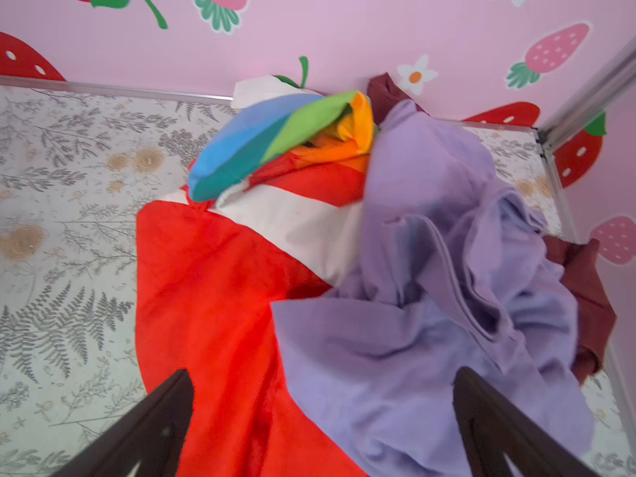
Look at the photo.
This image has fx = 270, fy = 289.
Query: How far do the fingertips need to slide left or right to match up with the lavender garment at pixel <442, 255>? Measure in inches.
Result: 2.7 in to the right.
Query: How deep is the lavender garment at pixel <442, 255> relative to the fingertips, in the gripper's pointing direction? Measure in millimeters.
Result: 66 mm.
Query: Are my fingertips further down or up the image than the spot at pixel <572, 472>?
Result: Up.
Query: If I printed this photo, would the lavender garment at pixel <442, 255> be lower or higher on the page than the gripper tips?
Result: Higher.
